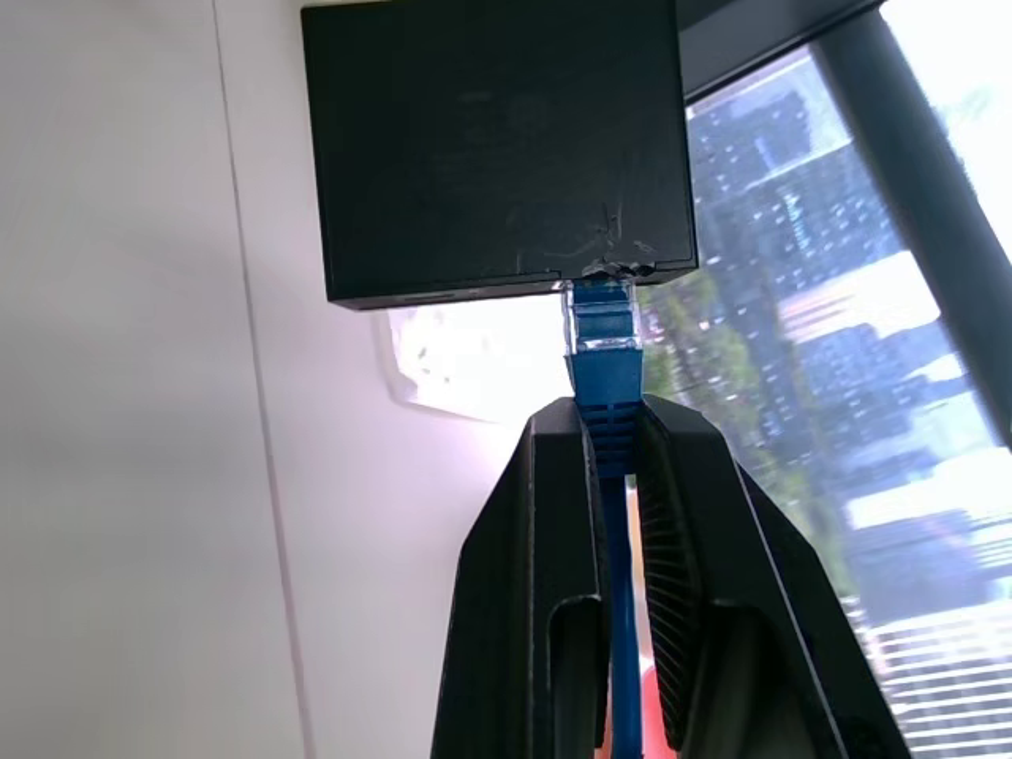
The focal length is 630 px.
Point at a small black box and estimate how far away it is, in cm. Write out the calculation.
Pixel: (500, 146)
Endpoints: (315, 160), (686, 127)
Apparent size = sqrt((686 - 315)^2 + (160 - 127)^2) = 372 px
Real size: about 5.3 cm
Distance = focal length * real size / apparent size = 630 * 5.3 / 372 = 9.0 cm
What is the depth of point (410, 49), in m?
0.091
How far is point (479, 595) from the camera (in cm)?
6.3
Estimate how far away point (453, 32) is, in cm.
9.0
